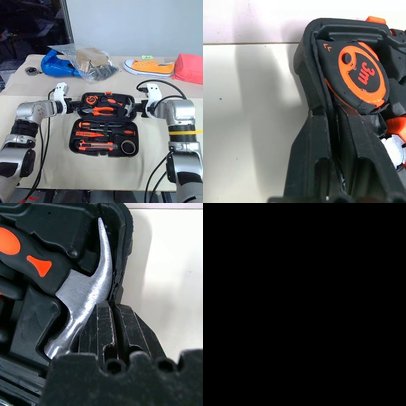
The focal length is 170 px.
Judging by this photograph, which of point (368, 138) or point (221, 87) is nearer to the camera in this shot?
point (368, 138)

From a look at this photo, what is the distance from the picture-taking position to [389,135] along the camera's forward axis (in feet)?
0.361

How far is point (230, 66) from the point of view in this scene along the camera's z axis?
0.111 meters

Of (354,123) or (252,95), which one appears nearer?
(354,123)

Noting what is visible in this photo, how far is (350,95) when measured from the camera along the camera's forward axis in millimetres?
97

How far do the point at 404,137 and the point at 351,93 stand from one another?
5.1cm

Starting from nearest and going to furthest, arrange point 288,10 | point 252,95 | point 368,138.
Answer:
point 368,138
point 252,95
point 288,10

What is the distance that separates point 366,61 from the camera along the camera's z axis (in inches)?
4.58

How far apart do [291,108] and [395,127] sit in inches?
2.88

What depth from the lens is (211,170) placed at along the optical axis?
0.304ft

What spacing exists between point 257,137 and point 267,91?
31 millimetres

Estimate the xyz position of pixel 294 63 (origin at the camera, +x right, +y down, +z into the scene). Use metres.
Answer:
(-0.006, -0.026, 0.114)

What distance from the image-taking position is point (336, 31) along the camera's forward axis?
4.62 inches

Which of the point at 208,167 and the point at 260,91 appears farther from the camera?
the point at 260,91

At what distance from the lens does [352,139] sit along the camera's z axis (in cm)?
6.3

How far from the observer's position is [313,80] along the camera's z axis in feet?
0.313

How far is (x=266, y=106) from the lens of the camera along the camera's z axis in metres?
0.112

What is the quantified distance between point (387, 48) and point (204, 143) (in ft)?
0.509

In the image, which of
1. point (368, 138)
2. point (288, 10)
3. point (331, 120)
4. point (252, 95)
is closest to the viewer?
point (368, 138)

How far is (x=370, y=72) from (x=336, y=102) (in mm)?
39

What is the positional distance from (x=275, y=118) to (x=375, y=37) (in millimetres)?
109

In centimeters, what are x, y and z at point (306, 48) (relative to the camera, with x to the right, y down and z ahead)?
(0.1, -3.1, 9.9)

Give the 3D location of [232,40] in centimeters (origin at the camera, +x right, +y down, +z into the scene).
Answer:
(-4.7, -4.0, 11.4)
